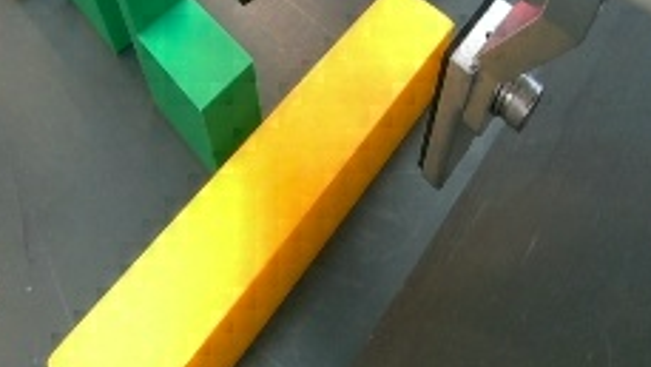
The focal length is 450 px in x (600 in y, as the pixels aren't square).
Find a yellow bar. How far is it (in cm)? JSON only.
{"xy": [152, 354], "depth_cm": 15.1}
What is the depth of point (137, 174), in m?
0.227
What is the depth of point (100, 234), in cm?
21.2
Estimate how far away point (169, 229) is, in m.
0.171
